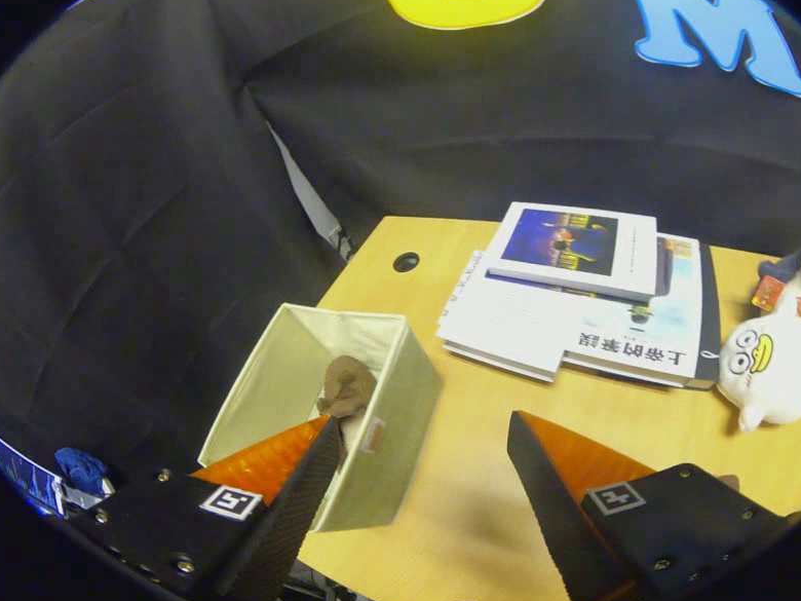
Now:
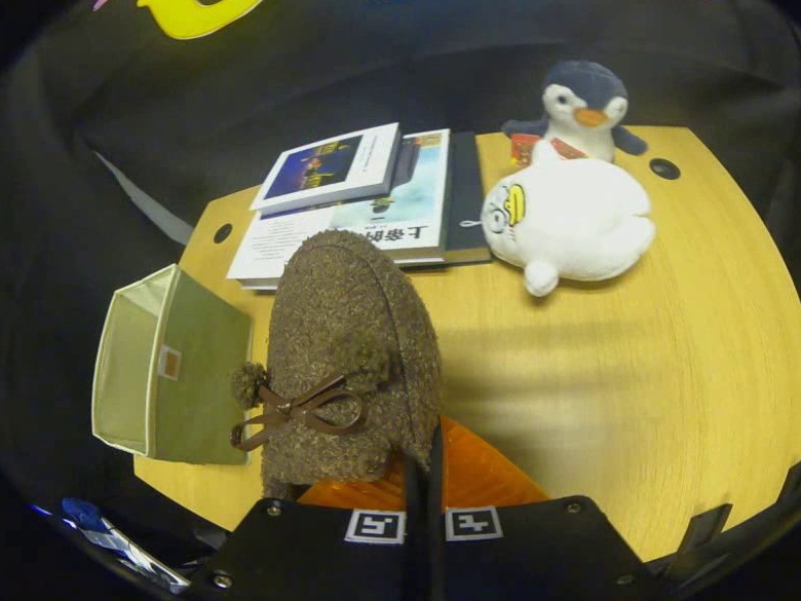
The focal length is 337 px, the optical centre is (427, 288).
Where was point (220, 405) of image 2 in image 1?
[398, 474]
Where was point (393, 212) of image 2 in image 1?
[653, 327]
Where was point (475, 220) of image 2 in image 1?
[715, 353]
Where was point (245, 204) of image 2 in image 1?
[439, 237]
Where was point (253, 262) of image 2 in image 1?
[472, 328]
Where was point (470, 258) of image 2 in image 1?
[696, 385]
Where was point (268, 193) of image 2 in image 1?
[505, 253]
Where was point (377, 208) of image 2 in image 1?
[635, 316]
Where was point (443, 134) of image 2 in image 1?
[692, 245]
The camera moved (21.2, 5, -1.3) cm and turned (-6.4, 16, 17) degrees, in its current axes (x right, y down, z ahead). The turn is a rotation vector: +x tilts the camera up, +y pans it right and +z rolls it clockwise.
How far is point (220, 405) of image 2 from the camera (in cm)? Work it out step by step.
In image 1: (398, 474)
Lens distortion: too large to triangulate
Depth ≈ 36.3 cm
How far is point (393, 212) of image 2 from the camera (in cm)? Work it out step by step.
In image 1: (653, 327)
Lens distortion: too large to triangulate
Depth ≈ 42.2 cm
